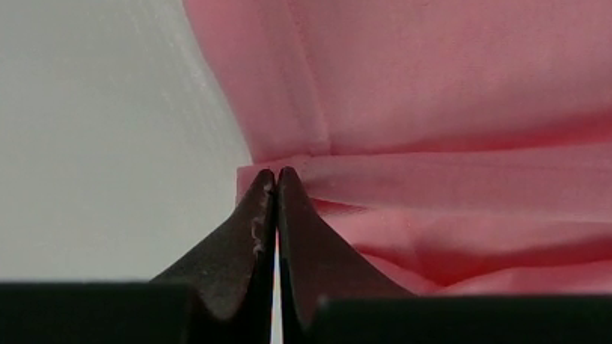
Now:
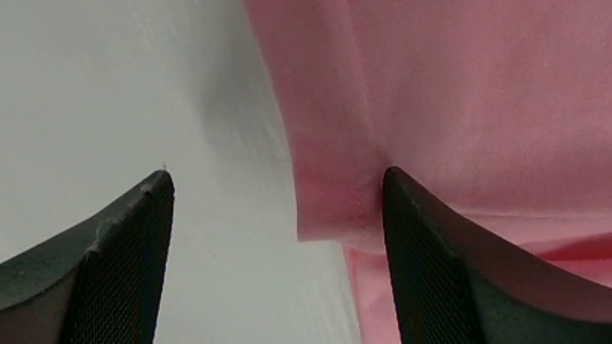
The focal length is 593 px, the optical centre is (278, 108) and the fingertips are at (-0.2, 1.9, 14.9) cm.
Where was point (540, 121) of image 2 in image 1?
[500, 136]
